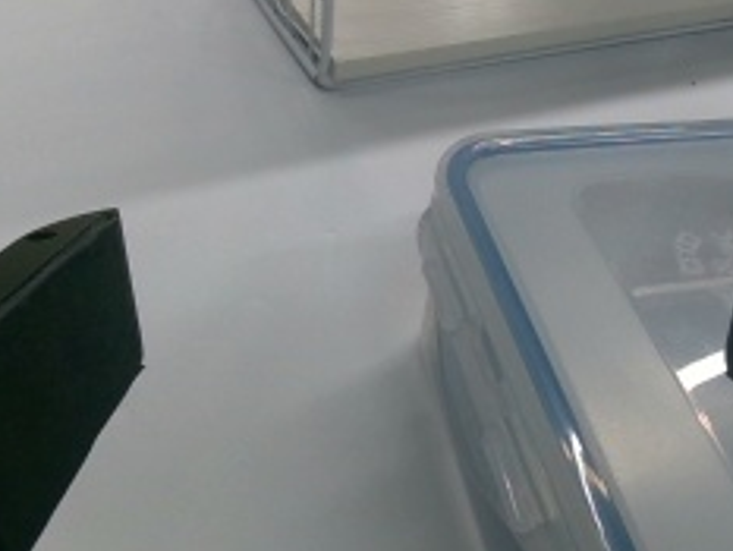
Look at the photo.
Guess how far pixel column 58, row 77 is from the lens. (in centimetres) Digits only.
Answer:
28.5
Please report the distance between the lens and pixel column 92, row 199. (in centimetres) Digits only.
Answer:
23.8
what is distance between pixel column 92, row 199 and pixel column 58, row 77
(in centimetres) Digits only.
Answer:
8.1
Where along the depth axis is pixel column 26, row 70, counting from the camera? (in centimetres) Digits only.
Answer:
28.7
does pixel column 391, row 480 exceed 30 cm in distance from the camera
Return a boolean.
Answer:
false
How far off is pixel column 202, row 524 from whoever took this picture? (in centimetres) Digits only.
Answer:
16.6
